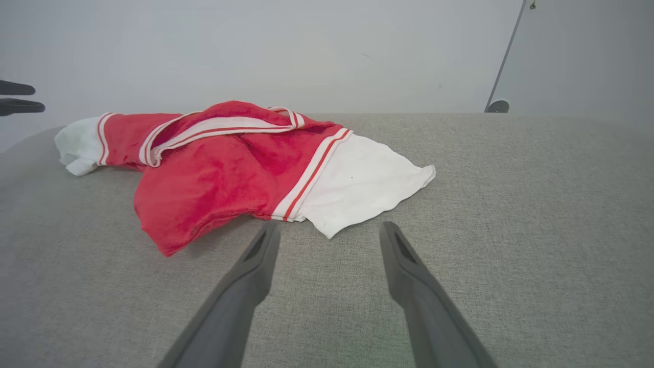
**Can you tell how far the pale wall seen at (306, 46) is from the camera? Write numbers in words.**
forty-nine centimetres

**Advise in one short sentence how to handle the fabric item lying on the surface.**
Pinch it gently by an edge or corner and lift slowly so it can unfold without snagging.

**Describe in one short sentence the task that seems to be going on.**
A gripper seems to be getting ready to pick up or fold a piece of fabric.

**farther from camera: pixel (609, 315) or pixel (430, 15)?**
pixel (430, 15)

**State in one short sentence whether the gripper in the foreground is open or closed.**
The gripper is open, with nothing held between its fingers.

